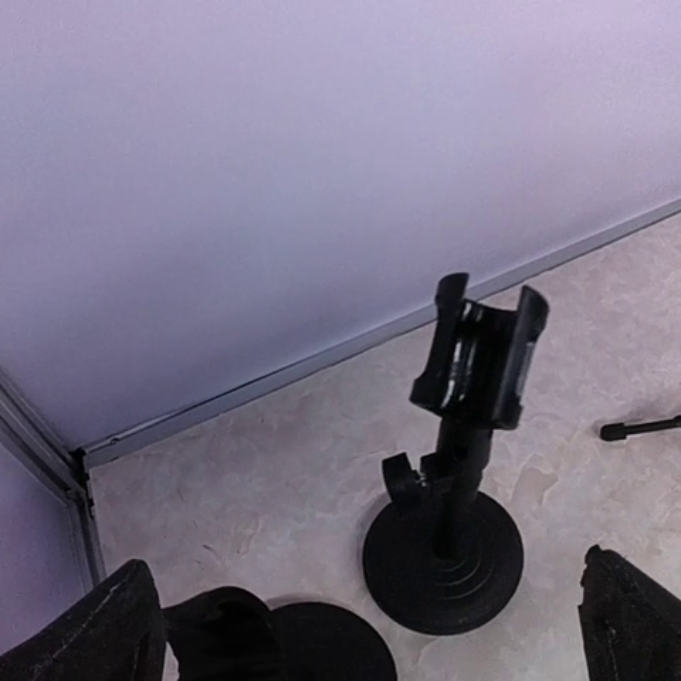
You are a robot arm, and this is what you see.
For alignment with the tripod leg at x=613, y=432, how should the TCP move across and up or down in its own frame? right by 20.3 cm and down by 14.2 cm
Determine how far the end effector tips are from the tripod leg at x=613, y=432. roughly 34.4 cm
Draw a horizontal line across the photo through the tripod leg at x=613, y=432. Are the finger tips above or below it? below
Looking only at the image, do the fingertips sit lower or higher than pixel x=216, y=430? lower
